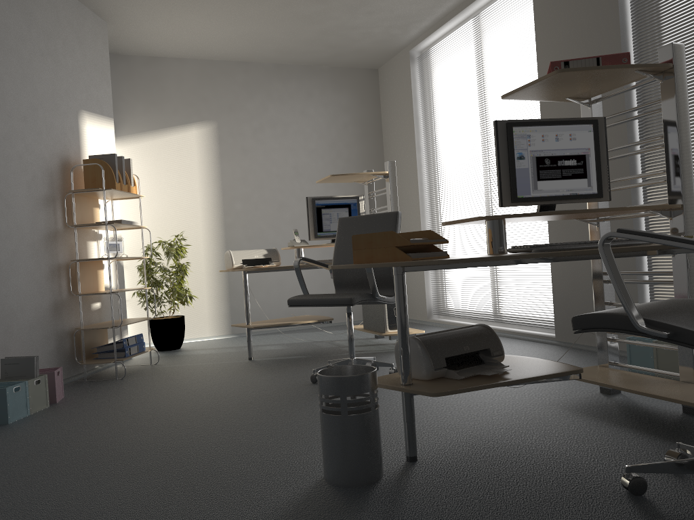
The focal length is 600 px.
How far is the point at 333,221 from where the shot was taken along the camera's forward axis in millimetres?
5191

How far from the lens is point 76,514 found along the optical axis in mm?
1915

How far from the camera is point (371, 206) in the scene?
18.2 ft

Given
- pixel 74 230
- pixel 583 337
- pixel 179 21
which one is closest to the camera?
pixel 583 337

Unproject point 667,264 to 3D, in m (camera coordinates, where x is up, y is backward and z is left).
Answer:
(-0.03, -3.67, -1.96)

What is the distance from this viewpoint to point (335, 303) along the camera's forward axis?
3.50 metres

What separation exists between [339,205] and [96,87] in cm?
228

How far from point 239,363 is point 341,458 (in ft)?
9.22

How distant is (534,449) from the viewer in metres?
2.23

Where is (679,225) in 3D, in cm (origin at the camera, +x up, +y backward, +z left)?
(15, -253, -140)

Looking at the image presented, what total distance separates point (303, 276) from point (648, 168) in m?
3.91

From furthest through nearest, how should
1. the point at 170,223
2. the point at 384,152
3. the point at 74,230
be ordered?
1. the point at 384,152
2. the point at 170,223
3. the point at 74,230

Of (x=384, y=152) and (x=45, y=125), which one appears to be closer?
(x=45, y=125)

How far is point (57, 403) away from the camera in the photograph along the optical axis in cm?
364

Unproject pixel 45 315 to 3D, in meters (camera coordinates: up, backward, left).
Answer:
(-0.39, -4.15, 2.08)

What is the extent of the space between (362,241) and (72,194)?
2886mm

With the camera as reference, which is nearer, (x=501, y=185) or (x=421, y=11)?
(x=501, y=185)

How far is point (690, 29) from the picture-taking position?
3430 mm

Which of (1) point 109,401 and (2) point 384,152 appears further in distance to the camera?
(2) point 384,152

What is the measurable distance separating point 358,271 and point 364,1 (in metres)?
2.66

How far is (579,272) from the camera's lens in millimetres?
4281

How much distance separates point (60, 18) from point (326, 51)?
2.73 m

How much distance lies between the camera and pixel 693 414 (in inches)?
99.3
